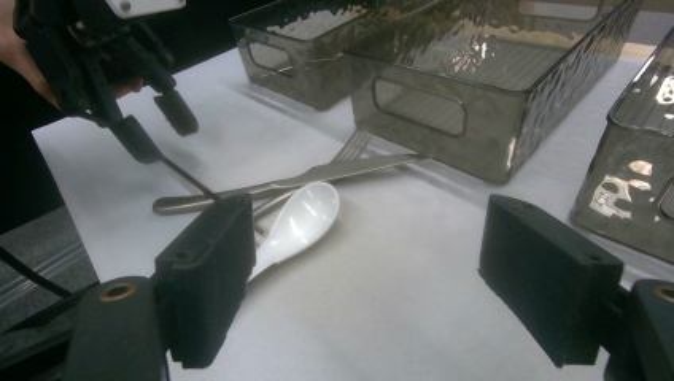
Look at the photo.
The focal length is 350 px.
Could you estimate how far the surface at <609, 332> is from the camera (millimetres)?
68 mm.

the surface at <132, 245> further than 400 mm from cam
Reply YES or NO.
NO.

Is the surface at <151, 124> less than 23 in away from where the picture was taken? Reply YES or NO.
YES.

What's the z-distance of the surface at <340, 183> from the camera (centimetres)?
28.1 cm.

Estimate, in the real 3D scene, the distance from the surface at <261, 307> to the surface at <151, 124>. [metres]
0.298 m.

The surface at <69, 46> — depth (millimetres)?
235 mm.

